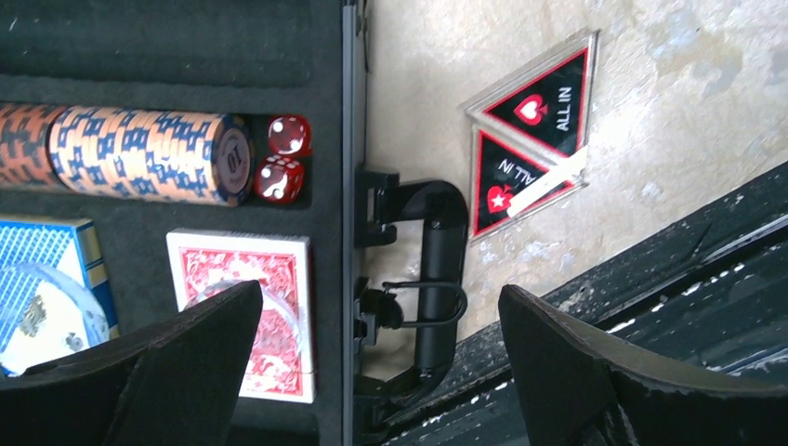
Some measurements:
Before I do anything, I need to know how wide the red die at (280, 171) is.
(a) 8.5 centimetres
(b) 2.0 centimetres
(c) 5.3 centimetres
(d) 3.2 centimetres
b

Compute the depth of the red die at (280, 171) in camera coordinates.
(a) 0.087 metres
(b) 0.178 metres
b

